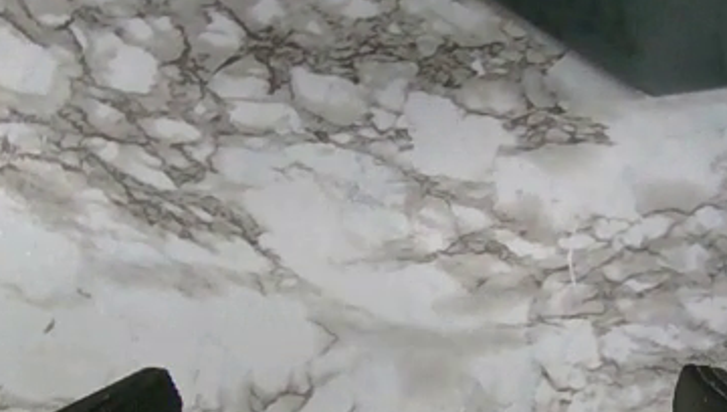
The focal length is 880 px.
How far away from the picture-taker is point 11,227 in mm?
387

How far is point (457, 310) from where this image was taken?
45.2 cm

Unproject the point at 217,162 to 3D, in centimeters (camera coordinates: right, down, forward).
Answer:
(-6.6, -1.9, 41.6)

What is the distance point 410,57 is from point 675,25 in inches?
5.16

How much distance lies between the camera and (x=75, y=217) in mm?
395

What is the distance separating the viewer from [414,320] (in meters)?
0.444

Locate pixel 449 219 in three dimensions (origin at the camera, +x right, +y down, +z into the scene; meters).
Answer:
(0.045, 0.007, 0.453)

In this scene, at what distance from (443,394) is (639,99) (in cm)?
20.4

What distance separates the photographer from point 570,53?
18.98 inches

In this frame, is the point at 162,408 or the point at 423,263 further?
the point at 423,263

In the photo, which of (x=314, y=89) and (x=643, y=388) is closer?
(x=314, y=89)

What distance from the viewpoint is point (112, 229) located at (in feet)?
1.311

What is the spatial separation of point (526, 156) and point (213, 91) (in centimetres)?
16.6

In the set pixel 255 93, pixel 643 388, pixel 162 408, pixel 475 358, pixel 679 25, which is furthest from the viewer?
pixel 643 388

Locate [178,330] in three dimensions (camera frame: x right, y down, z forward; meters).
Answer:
(-0.083, 0.057, 0.406)

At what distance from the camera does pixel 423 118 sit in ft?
1.481

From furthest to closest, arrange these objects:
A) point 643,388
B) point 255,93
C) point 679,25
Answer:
point 643,388 → point 255,93 → point 679,25

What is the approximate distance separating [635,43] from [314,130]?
0.166m

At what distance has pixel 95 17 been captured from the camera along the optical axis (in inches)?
15.84

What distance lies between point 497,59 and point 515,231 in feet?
0.300

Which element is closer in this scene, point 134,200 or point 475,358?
point 134,200

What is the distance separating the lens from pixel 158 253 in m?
0.406

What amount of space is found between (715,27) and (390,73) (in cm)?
15.7
